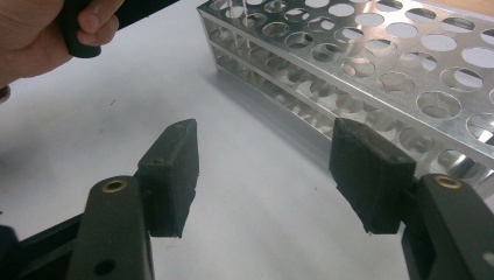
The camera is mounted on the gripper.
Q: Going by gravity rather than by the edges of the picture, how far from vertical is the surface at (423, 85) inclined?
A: about 87°
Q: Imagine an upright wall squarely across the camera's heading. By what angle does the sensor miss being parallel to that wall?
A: about 52°
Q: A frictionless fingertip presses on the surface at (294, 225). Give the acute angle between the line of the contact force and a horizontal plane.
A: about 90°
